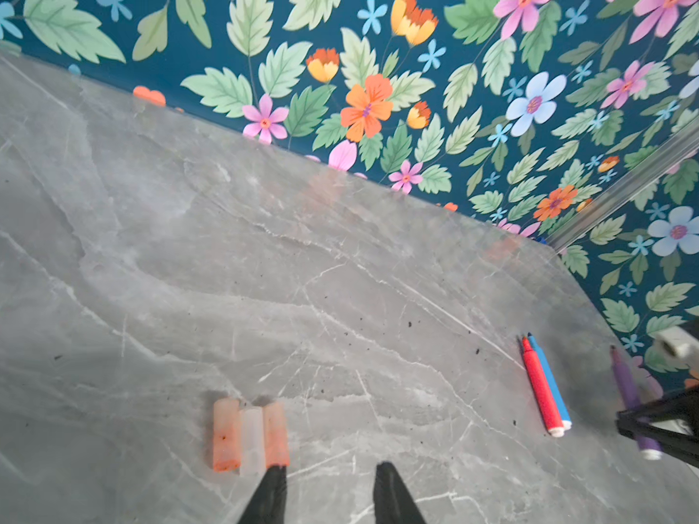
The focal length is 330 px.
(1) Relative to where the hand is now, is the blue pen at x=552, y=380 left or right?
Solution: right
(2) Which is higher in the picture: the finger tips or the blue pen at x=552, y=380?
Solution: the blue pen at x=552, y=380
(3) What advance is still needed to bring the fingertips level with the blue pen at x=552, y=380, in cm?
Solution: roughly 24.5 centimeters
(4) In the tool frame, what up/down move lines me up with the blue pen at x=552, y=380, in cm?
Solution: down: 17.4 centimeters
